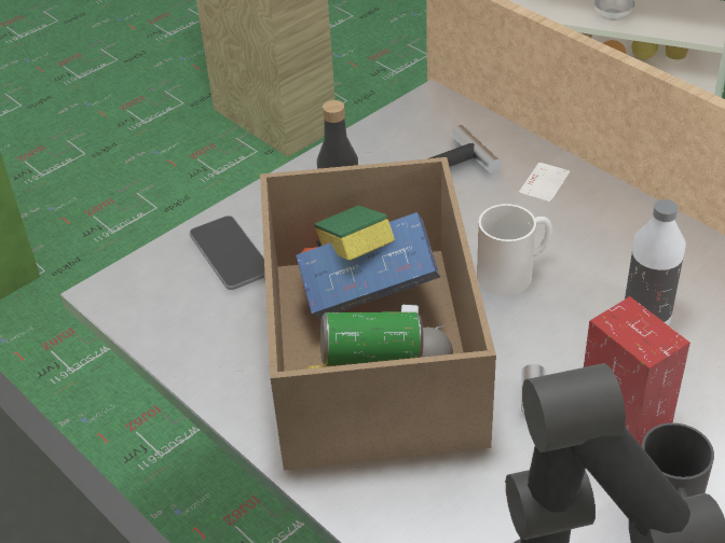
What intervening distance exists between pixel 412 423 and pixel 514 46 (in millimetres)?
736

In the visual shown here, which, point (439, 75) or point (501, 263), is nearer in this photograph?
point (501, 263)

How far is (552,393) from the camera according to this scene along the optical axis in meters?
1.007

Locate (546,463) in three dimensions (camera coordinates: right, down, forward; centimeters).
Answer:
(17.4, 18.2, 108.1)

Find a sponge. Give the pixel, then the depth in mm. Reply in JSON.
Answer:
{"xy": [355, 232], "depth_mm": 1496}

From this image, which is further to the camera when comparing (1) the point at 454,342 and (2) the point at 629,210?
(2) the point at 629,210

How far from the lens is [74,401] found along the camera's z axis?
95.87 inches

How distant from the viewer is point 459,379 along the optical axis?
133.6 cm

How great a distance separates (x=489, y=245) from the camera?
157.6 cm

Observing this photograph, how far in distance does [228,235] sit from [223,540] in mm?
707

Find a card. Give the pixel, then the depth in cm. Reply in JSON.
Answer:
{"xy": [544, 181], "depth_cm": 181.2}

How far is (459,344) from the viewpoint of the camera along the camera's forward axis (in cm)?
155.8

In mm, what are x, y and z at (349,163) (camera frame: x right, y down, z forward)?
(-19, -154, 1629)

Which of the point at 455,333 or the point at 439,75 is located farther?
the point at 439,75

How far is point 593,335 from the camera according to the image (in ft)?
4.523

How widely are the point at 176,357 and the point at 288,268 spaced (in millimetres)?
222

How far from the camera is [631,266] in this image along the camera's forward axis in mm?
1518

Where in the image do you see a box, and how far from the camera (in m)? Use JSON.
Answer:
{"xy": [369, 269], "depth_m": 1.519}

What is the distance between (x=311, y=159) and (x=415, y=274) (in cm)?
45.1

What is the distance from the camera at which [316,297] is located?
5.016 feet
